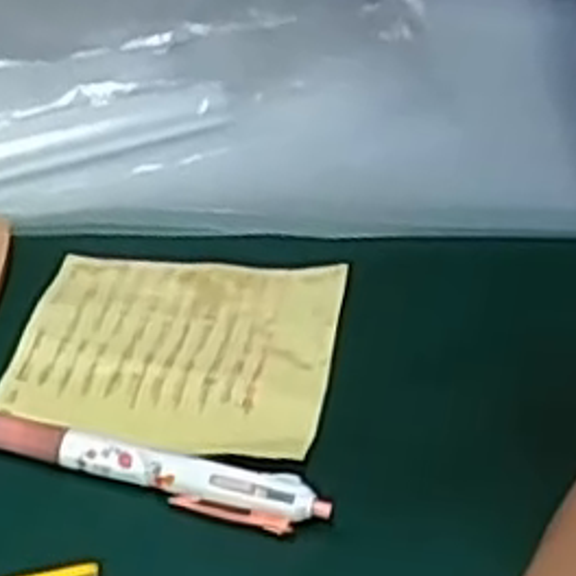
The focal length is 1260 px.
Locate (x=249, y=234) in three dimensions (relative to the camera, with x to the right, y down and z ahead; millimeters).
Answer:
(-16, -23, 531)

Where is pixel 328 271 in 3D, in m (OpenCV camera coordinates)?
(0.016, -0.007, 0.493)

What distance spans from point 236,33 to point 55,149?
9.8cm

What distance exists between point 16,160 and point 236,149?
3.85 inches

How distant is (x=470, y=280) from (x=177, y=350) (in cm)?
12.1

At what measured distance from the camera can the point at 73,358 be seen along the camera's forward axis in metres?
0.48

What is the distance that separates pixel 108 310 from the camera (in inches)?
19.50

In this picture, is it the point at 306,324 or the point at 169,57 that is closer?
the point at 306,324

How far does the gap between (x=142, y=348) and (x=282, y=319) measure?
0.06m

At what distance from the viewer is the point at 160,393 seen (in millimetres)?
464

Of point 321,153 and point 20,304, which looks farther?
point 321,153

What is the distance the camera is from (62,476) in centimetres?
43.0

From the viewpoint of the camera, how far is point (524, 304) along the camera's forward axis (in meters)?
0.49

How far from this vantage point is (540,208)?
535mm

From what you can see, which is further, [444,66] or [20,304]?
[444,66]

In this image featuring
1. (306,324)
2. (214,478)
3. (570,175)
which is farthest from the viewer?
(570,175)

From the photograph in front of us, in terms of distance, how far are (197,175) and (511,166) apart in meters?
0.14

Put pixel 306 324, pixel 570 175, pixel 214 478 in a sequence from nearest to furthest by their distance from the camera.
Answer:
1. pixel 214 478
2. pixel 306 324
3. pixel 570 175

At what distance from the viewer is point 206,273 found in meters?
0.51

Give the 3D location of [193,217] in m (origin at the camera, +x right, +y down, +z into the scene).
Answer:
(-0.040, -0.030, 0.528)

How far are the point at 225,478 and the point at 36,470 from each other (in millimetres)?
68

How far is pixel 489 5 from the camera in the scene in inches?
24.96

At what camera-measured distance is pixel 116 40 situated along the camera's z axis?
568 mm
